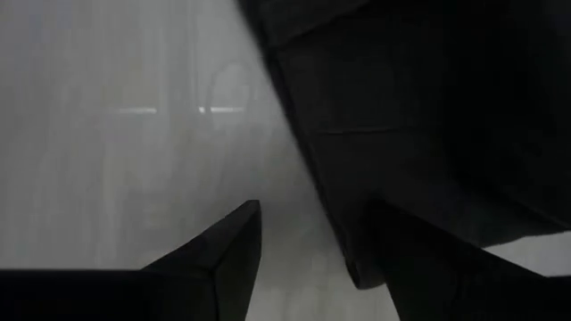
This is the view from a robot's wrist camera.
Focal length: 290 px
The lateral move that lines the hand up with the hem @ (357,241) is 0.015 m to the right.
